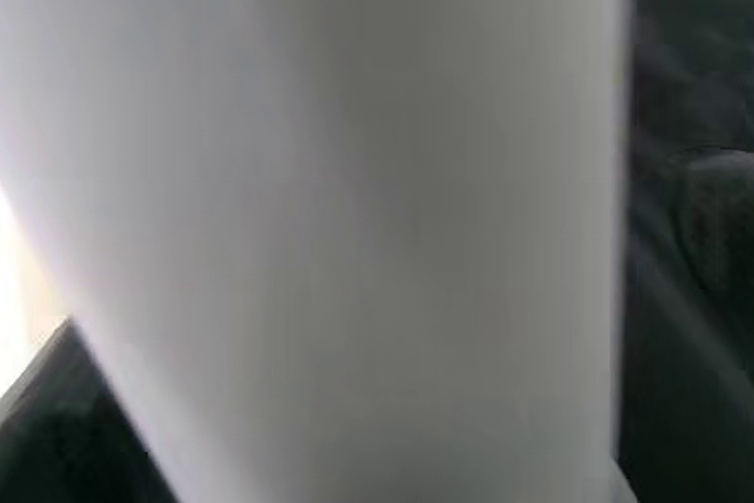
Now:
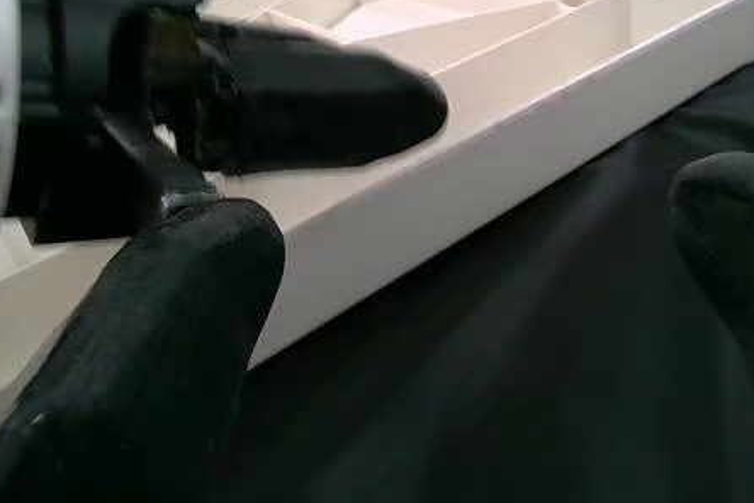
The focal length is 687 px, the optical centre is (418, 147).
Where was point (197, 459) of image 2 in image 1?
on the gripper
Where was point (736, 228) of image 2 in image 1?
on the gripper
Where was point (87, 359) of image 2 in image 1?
on the gripper
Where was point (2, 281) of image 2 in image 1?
out of view
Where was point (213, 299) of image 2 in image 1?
on the gripper
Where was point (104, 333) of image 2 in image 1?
on the gripper
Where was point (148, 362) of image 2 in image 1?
on the gripper
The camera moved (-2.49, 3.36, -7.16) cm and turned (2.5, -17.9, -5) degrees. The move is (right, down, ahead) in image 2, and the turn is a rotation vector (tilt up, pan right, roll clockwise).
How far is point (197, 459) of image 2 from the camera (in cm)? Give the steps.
Same point in image 1: it moves with the camera, so can't triangulate
Estimated depth ≈ 6.7 cm
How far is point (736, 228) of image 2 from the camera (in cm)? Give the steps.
Same point in image 1: it moves with the camera, so can't triangulate
Estimated depth ≈ 8.5 cm
